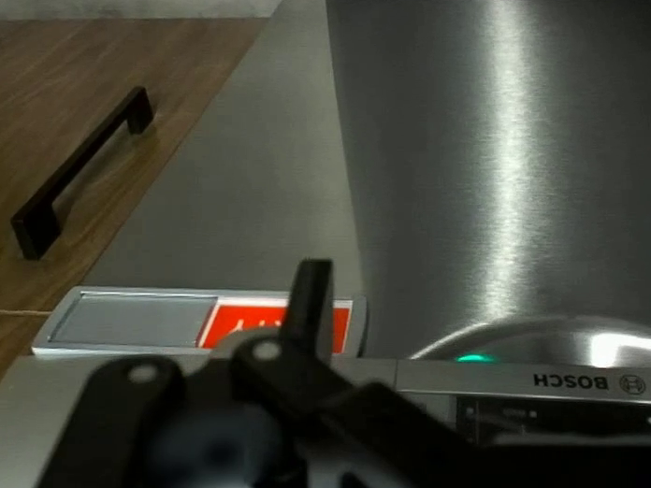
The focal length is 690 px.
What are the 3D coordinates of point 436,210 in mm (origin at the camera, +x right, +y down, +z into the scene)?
(77, -23, 470)

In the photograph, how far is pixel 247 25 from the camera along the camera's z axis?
88.1 cm

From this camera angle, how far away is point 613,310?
0.373m

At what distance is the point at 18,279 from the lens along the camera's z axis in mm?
483

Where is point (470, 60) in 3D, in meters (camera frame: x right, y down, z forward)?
(0.150, -0.191, 0.694)

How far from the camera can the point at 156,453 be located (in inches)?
3.75

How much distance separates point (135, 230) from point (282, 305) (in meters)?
0.137

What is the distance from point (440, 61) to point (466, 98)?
0.331 ft

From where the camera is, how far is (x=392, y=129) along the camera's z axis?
0.577 meters

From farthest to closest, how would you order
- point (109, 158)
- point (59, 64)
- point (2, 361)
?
point (59, 64), point (109, 158), point (2, 361)

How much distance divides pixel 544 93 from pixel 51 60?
0.571 meters

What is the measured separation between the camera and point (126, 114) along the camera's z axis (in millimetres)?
628

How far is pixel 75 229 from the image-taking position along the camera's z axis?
1.724 ft

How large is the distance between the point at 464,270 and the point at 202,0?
29.29 inches

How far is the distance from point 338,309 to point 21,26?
772 mm

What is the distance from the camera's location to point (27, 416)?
0.351m

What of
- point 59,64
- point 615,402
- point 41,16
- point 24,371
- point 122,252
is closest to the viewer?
point 615,402

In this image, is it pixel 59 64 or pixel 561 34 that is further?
pixel 59 64

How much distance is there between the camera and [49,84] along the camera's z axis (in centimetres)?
76.9

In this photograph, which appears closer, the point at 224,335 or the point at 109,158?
the point at 224,335

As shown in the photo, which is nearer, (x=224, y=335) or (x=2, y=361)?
(x=224, y=335)

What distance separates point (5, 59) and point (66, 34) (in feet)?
0.295

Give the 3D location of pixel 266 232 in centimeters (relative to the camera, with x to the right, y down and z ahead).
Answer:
(-3.9, -0.8, 46.5)
